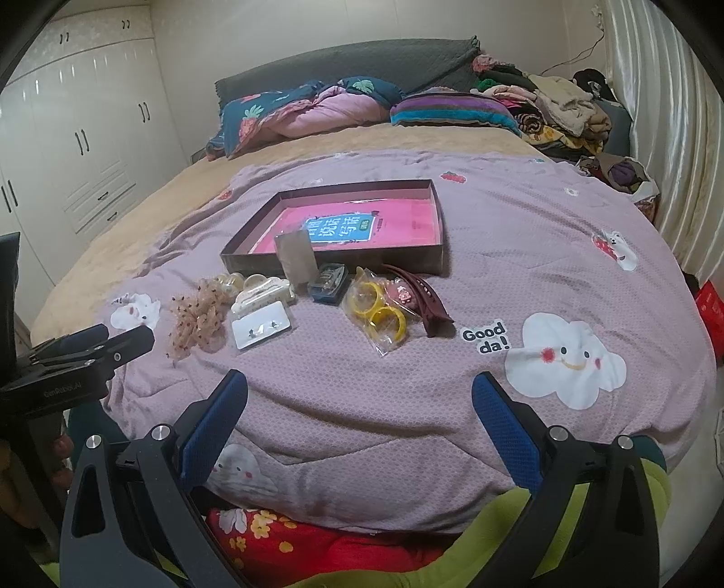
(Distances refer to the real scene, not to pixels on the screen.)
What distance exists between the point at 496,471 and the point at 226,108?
1.85 meters

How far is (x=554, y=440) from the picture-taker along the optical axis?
0.195ft

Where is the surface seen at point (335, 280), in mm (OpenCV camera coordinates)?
(-27, -19, 314)

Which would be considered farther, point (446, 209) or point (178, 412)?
point (446, 209)

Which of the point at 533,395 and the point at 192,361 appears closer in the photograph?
the point at 533,395

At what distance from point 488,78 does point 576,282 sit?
1.83 m

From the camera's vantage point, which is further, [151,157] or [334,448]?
[151,157]

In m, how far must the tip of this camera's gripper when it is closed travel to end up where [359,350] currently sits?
0.13

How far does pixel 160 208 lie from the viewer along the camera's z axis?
86.3cm

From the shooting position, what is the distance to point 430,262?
1.033ft

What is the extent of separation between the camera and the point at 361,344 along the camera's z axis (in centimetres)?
26.6

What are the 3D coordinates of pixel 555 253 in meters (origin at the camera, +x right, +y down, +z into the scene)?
(0.275, -0.062, 0.315)

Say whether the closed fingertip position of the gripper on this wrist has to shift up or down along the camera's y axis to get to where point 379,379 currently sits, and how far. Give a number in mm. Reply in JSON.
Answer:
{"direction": "down", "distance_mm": 36}

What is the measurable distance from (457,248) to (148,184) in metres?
2.79

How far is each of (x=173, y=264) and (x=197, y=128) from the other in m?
2.65

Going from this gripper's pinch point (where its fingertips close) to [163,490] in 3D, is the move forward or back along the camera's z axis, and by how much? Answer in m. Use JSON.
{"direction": "back", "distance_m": 0.086}

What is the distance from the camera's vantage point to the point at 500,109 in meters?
0.99

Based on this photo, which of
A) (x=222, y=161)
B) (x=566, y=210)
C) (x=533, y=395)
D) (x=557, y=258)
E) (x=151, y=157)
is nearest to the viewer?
(x=533, y=395)

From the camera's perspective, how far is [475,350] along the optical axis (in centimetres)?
24.2

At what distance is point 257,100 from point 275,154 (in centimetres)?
53.8

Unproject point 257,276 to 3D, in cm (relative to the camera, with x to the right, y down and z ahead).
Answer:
(-12.4, -2.5, 32.2)

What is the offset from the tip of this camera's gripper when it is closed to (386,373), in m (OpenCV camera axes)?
(0.023, 0.031, 0.109)

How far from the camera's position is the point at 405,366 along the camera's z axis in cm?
24.0

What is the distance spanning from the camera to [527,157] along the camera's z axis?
62.9 centimetres

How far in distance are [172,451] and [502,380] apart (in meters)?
0.24

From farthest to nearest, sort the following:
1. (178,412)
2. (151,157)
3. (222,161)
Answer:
(151,157) > (222,161) > (178,412)

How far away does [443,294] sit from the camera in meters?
0.30
